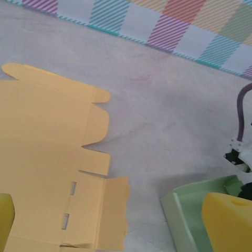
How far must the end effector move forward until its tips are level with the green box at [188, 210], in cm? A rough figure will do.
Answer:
17 centimetres
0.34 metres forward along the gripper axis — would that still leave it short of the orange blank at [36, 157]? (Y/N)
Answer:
N
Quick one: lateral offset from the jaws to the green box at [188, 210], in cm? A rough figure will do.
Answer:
13 centimetres to the right
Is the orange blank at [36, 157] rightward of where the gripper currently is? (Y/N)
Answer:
N
